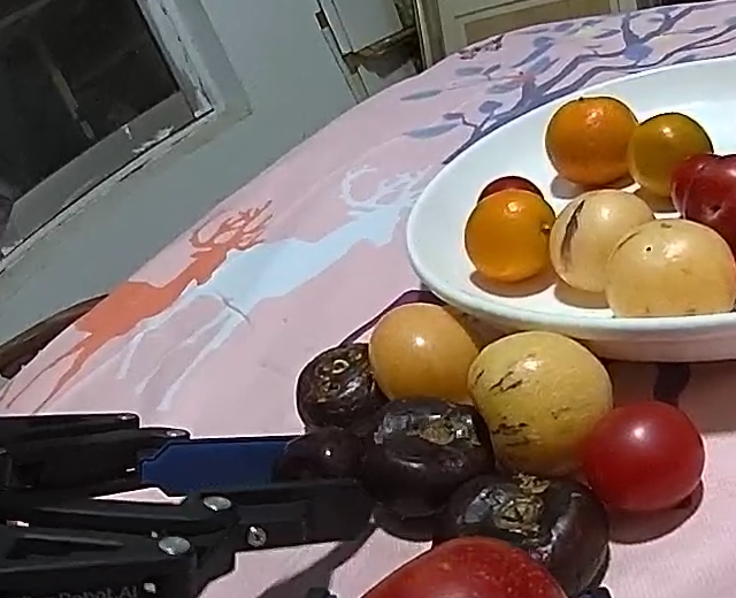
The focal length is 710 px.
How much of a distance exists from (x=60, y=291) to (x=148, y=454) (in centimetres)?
125.1

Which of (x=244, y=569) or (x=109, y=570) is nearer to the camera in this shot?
(x=109, y=570)

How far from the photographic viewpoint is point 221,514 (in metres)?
0.163

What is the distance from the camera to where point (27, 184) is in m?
1.354

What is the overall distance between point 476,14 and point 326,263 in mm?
1394

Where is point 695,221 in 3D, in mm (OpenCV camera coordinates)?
(110, -30, 224)

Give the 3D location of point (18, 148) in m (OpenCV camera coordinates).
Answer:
(-0.728, -0.337, 1.336)

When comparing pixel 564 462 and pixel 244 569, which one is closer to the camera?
pixel 564 462

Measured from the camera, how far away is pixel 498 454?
0.188m

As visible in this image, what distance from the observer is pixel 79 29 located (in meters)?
1.395

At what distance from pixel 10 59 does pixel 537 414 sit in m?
1.488

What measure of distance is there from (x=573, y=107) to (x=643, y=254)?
0.142m

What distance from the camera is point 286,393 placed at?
301 millimetres

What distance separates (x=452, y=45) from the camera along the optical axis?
167.8cm

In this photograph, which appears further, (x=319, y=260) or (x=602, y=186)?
(x=319, y=260)

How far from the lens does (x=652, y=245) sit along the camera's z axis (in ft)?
0.661

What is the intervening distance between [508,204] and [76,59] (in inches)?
56.00

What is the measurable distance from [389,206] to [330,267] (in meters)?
0.070

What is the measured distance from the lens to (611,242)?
9.14 inches

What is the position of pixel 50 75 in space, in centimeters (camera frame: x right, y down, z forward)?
(-68.5, -50.0, 136.7)

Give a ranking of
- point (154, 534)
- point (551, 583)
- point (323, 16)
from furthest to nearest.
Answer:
point (323, 16), point (154, 534), point (551, 583)

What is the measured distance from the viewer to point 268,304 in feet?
1.264

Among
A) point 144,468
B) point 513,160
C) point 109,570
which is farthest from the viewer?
point 513,160
